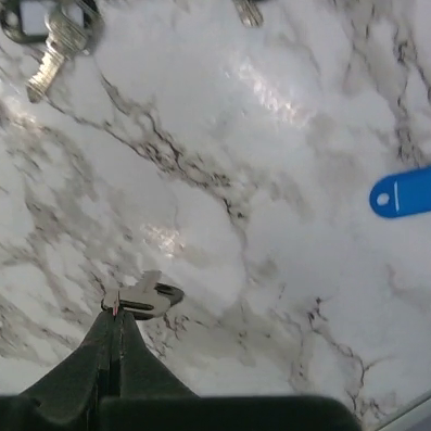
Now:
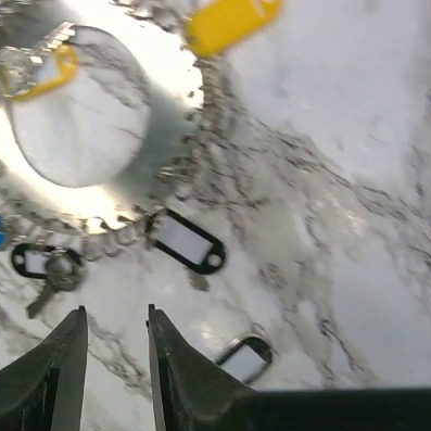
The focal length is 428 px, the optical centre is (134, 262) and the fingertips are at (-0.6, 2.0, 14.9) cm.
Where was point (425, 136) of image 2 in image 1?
out of view
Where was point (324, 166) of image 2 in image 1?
out of view
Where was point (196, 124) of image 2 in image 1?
out of view
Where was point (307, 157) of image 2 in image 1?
out of view
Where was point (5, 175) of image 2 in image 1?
out of view
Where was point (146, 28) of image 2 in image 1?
out of view
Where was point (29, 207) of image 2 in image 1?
out of view
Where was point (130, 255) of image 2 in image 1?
out of view
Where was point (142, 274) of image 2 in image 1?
[176, 15]
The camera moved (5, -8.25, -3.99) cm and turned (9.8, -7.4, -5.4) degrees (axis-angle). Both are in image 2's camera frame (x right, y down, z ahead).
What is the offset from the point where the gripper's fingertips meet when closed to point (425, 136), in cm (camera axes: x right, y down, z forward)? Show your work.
Match in image 1: out of view, so can't triangulate
Depth: about 19.4 cm
Right of the camera: about 13.4 cm
Down from the camera: about -5.8 cm
From the fingertips = (right, down, depth) - fingertips = (13.4, -5.8, 19.4) - (-0.6, 2.0, 14.9) = (14.0, -7.8, 4.5) cm
Would the fingertips close on that exact spot? no
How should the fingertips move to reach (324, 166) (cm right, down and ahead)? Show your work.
Match in image 1: out of view, so can't triangulate
Depth: about 20.9 cm
Right of the camera = (x - centre x) * depth / focal length = (324 - 134) * 20.9 / 428 = 9.3 cm
Down from the camera = (y - centre y) * depth / focal length = (166 - 262) * 20.9 / 428 = -4.7 cm
From the fingertips = (right, down, depth) - fingertips = (9.3, -4.7, 20.9) - (-0.6, 2.0, 14.9) = (9.9, -6.7, 6.0) cm
Would the fingertips close on that exact spot? no
